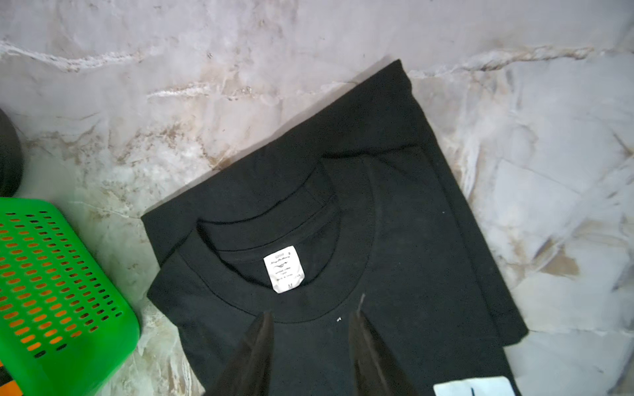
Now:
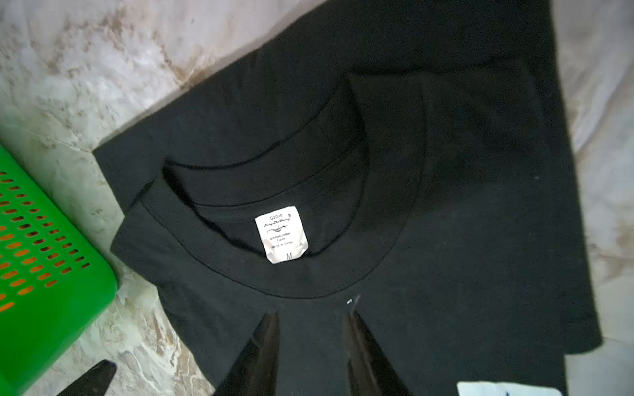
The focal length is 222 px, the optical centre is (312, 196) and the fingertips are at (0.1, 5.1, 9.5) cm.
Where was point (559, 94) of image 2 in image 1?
[446, 163]
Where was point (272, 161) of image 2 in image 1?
[275, 215]
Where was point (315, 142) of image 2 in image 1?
[304, 200]
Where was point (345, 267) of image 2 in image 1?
[333, 290]
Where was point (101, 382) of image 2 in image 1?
out of view
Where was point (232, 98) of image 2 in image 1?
[249, 175]
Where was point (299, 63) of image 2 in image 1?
[291, 152]
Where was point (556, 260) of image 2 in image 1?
[476, 269]
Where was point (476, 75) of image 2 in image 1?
[395, 155]
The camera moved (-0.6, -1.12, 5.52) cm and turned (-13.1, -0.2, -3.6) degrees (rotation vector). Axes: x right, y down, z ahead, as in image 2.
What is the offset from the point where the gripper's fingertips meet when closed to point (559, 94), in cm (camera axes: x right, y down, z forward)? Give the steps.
Match in image 1: (446, 163)
Lens distortion: small
With the camera's turn undone = (446, 163) rotated by (13.1, 0.2, 3.6) degrees = (459, 118)
Parallax in x = 459 - 559 = -100 px
Pixels from centre = 459 - 312 = 147 px
Depth = (focal length * move right - pixels from centre * move ahead) / parallax = (222 * (-0.6) - 147 * 5.52) / (-100) = (-133.2 - 811.44) / (-100) = -944.64 / (-100) = 9.4 cm
Right of the camera ≈ 10.5 cm
Down from the camera ≈ -4.0 cm
From the fingertips = (right, down, depth) - fingertips = (10.5, -4.0, 9.4) - (0.1, 5.1, 9.5) = (10.4, -9.1, -0.1) cm
If I closed now, would that point be between the fingertips? no
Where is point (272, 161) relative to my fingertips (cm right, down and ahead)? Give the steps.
Match in image 1: (275, 215)
Lens distortion: small
With the camera's turn undone = (275, 215) rotated by (13.1, 0.2, 3.6) degrees = (276, 162)
Parallax in x = 276 - 272 = 4 px, too small to triangulate
Estimated depth ≈ 12.8 cm
Right of the camera = (x - centre x) * depth / focal length = (272 - 312) * 12.8 / 222 = -2.3 cm
Down from the camera = (y - centre y) * depth / focal length = (161 - 196) * 12.8 / 222 = -2.0 cm
From the fingertips = (right, down, depth) - fingertips = (-2.3, -2.0, 12.8) - (0.1, 5.1, 9.5) = (-2.4, -7.1, 3.3) cm
If I closed now, would that point be between the fingertips? no
